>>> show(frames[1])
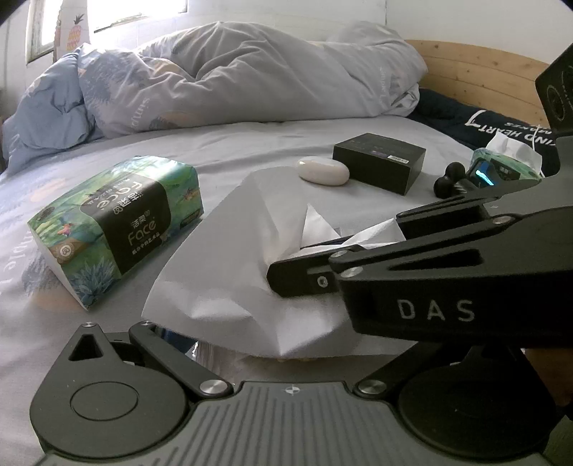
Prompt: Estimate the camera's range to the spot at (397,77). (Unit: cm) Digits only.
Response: 69.3

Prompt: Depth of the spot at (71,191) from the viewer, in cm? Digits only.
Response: 15.6

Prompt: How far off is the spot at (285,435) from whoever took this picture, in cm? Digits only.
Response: 4.5

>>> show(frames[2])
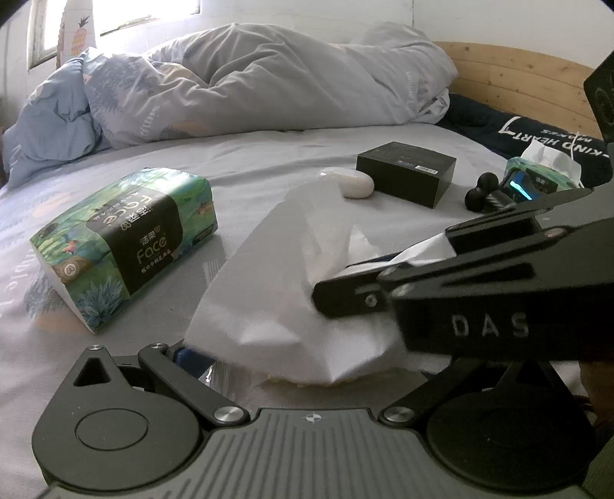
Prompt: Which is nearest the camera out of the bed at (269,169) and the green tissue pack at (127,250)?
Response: green tissue pack

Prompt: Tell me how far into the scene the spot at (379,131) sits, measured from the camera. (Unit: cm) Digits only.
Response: 58.8

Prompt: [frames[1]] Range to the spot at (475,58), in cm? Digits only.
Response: 65.4

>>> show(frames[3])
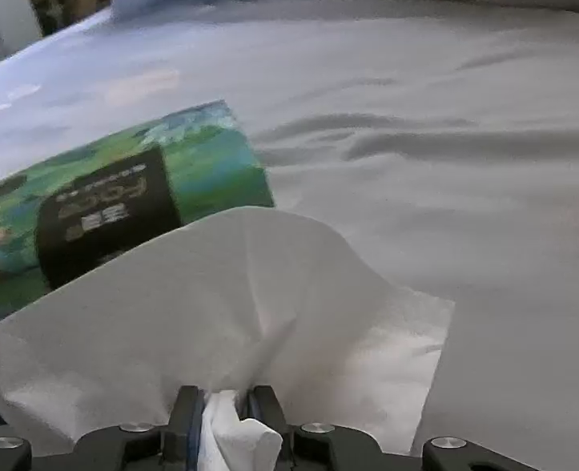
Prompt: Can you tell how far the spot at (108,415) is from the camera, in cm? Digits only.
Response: 13.4

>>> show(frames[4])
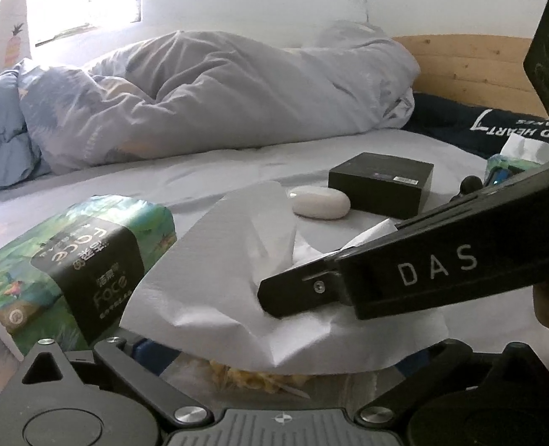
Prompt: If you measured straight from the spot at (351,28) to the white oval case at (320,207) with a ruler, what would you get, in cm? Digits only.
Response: 85.6

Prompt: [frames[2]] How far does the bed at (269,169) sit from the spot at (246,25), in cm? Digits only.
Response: 51.4

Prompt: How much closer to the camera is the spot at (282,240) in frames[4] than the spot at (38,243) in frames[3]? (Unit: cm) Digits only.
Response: 6.7

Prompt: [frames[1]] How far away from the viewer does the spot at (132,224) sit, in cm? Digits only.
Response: 15.1

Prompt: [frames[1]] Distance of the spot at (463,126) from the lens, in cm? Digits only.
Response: 60.6

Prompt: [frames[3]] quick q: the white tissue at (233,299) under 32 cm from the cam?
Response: yes

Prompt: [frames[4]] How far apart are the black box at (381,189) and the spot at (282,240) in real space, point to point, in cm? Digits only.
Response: 17.5

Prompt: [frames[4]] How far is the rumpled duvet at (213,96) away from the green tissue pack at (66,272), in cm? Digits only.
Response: 48.1

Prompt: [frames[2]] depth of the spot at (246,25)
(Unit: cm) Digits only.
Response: 50.3

